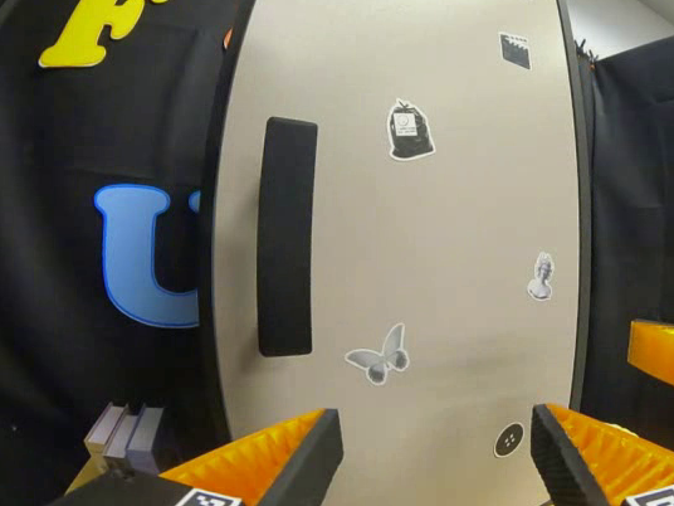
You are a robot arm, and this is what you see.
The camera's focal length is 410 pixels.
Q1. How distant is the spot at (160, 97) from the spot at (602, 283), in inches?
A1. It's about 53.7 inches.

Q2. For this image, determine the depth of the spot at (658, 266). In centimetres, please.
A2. The camera is 91.9 centimetres from the spot at (658, 266).

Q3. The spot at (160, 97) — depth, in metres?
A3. I'd say 0.760 metres.

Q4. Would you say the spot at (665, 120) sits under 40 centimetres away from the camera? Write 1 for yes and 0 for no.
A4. 0

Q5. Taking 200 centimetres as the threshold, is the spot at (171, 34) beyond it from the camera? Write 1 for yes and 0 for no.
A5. 0

